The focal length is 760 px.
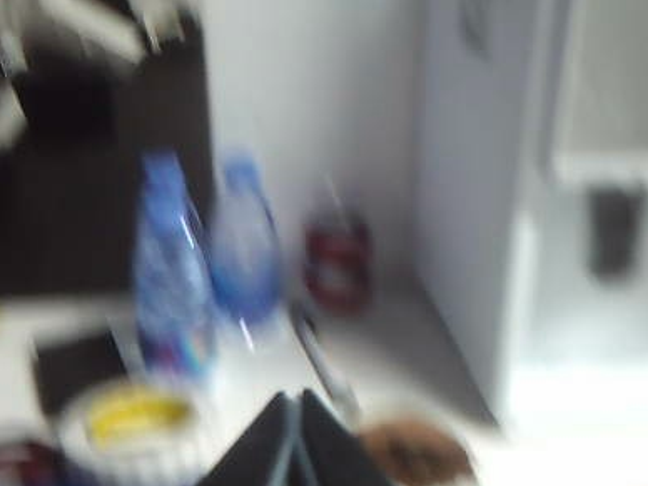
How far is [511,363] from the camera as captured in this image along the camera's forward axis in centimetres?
56.2

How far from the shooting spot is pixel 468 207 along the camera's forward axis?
24.37 inches

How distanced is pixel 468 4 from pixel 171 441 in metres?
0.391

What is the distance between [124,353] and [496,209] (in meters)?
0.344

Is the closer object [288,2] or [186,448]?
[186,448]

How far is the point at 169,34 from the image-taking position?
17.971ft

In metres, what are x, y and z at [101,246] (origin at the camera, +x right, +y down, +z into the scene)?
(-0.746, 0.011, 2.508)

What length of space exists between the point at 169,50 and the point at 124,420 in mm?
4713

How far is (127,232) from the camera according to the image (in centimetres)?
260.2

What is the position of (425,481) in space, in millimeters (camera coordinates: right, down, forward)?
(72, 170, 549)

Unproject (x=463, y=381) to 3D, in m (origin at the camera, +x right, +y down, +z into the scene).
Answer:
(0.118, 0.118, 0.653)

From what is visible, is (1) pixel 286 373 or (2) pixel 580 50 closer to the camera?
(2) pixel 580 50

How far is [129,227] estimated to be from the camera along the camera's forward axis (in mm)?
2643

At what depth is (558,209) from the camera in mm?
531

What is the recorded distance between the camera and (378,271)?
0.800 m

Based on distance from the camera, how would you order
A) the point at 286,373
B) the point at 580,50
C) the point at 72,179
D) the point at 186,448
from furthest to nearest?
the point at 72,179 → the point at 286,373 → the point at 186,448 → the point at 580,50

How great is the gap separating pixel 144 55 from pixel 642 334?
471.2 centimetres

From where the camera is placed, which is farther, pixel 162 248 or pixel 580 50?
pixel 162 248

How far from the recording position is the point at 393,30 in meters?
0.687

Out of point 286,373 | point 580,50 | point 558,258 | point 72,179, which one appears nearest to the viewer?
point 580,50

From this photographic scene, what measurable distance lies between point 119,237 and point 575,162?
2.265 meters

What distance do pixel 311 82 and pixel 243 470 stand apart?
2.121ft

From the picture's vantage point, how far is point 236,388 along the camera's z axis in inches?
25.10
